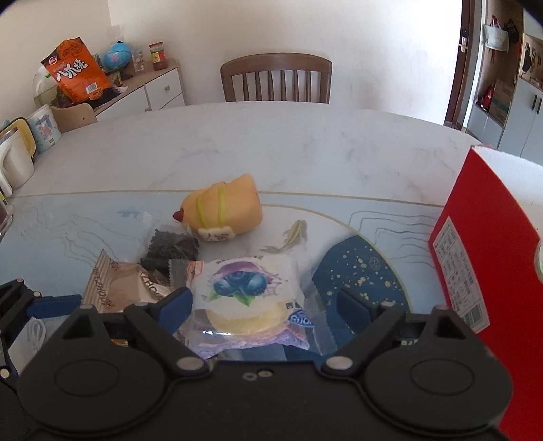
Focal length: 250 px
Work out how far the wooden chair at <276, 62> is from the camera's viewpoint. It's roughly 84.3 cm from the lens.
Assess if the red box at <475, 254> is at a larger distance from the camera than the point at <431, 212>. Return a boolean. false
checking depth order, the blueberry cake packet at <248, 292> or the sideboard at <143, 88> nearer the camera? The blueberry cake packet is nearer the lens.
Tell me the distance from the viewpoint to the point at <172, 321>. Approximately 10.1 cm.
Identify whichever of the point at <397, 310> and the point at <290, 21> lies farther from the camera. Looks like the point at <290, 21>.
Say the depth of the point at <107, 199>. Estimated at 28.8 cm.
